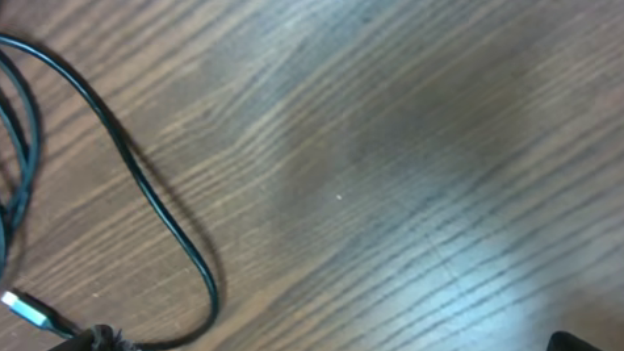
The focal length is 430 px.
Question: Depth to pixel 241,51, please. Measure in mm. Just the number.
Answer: 194

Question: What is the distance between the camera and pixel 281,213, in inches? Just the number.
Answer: 8.5

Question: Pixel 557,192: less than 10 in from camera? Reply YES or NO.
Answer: YES

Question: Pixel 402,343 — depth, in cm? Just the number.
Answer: 22.8

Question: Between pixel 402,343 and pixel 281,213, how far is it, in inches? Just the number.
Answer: 3.9

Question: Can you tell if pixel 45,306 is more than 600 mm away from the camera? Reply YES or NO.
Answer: NO

